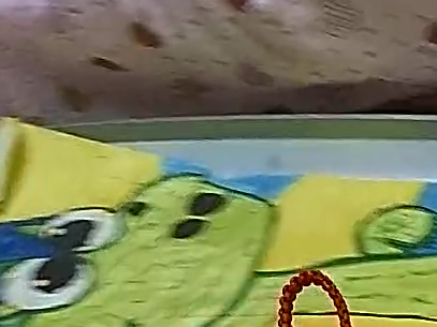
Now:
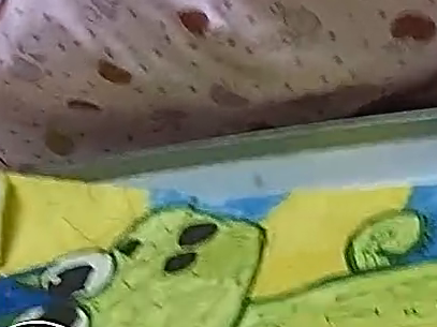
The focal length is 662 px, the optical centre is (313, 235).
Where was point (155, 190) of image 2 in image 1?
[166, 157]
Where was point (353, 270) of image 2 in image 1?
[362, 255]
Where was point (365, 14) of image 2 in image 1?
[405, 15]
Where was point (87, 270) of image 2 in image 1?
[91, 226]
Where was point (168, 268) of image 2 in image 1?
[176, 233]
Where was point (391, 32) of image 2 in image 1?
[425, 36]
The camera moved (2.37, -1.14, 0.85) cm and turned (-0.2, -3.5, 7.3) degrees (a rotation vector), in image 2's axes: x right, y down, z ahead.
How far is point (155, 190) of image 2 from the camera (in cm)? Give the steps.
In image 1: (166, 157)
Lens distortion: small
With the camera's turn undone = (166, 157) rotated by (0.2, 3.5, -7.3) degrees = (199, 172)
Parallax in x = 199 − 155 = 44 px
Pixels from centre = 199 − 313 = -114 px
Depth = (focal length × move right − pixels from centre × move ahead) / parallax = (662 × 2.37 − (-114) × 0.85) / 44 = (1568.94 − (-96.9)) / 44 = 1665.84 / 44 = 37.9 cm
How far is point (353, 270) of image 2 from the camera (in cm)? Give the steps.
In image 1: (362, 255)
Lens distortion: small
With the camera's turn undone = (362, 255) rotated by (0.2, 3.5, -7.3) degrees = (405, 244)
Parallax in x = 405 − 353 = 52 px
Pixels from centre = 405 − 313 = 92 px
Depth = (focal length × move right − pixels from centre × move ahead) / parallax = (662 × 2.37 − 92 × 0.85) / 52 = (1568.94 − 78.2) / 52 = 1490.74 / 52 = 28.7 cm
